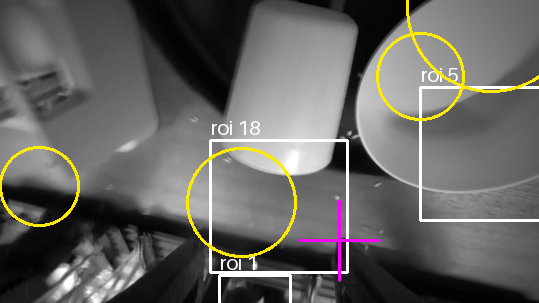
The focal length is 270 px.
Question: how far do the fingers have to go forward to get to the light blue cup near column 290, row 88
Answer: 73 millimeters

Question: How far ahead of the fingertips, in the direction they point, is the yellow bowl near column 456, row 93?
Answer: 116 millimeters

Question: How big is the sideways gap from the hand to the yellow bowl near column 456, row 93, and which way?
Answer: right by 130 millimeters

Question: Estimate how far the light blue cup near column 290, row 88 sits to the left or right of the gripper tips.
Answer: right by 12 millimeters

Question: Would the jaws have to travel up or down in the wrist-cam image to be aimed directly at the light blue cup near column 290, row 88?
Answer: up

